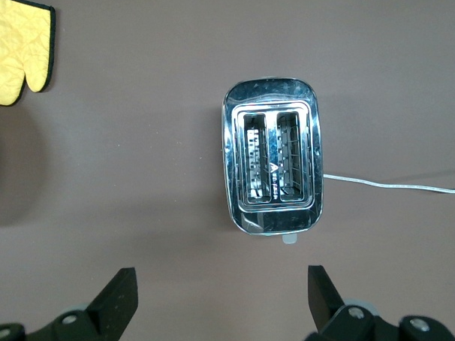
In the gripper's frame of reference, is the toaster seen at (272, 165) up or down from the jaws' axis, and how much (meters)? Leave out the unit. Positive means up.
0.026
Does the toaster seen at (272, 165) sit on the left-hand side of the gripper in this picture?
No.
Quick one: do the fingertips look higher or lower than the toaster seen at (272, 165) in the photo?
Lower.
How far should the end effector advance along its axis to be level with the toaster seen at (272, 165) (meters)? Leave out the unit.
0.293
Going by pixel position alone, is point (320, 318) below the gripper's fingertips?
Yes.
